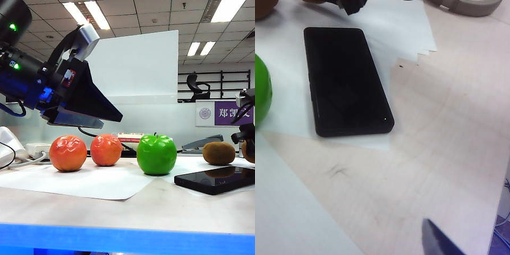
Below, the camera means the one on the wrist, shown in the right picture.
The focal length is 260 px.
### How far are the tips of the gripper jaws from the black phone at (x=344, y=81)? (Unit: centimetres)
about 20.6 cm

